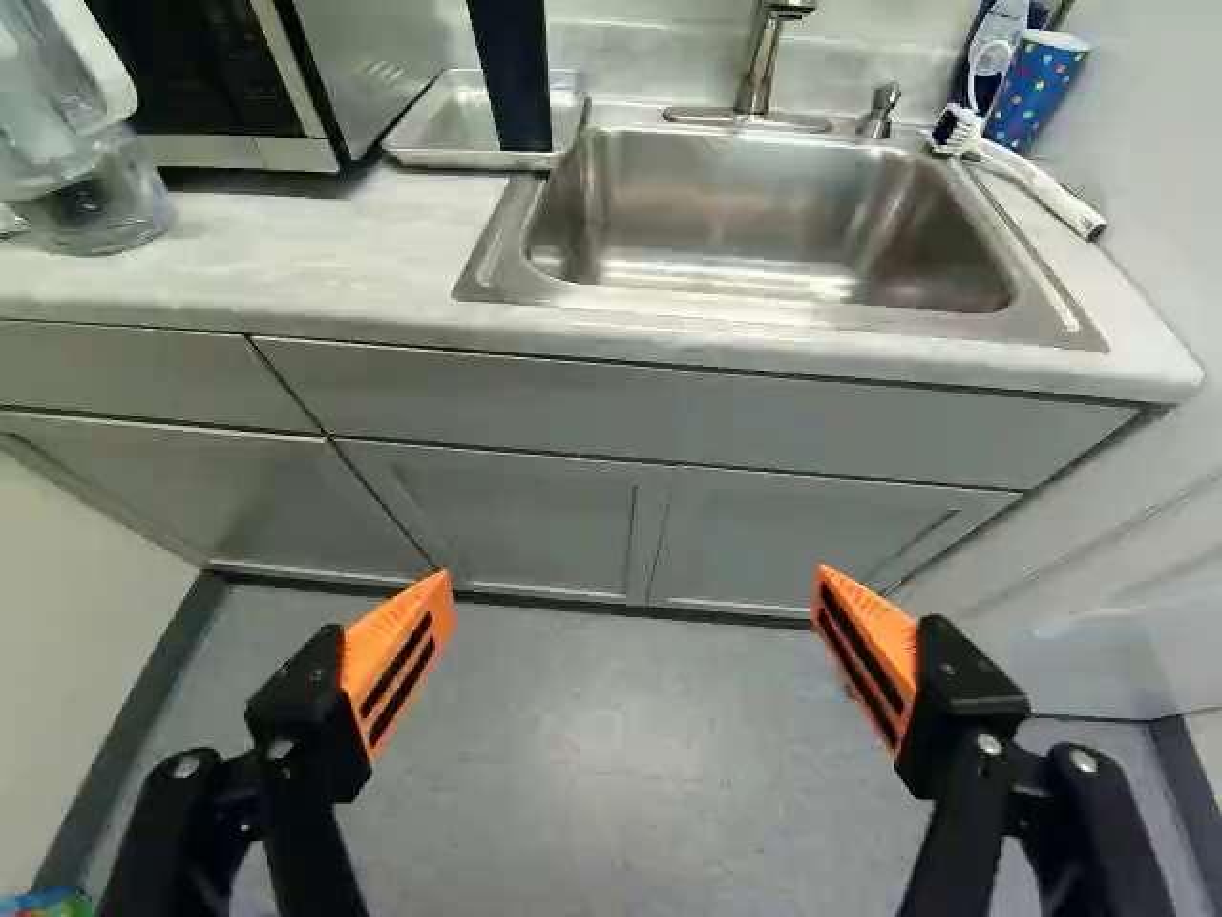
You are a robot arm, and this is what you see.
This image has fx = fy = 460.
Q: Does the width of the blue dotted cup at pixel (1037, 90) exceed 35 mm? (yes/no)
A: yes
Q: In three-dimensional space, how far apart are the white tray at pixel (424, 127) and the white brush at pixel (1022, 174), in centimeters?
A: 80.1 cm
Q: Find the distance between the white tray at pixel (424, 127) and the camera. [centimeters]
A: 60.1 cm
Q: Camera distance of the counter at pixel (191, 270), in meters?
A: 0.443 m
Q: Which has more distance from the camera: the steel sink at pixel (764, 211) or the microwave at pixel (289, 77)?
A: the steel sink
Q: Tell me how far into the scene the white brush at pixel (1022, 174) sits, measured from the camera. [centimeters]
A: 59.3 cm
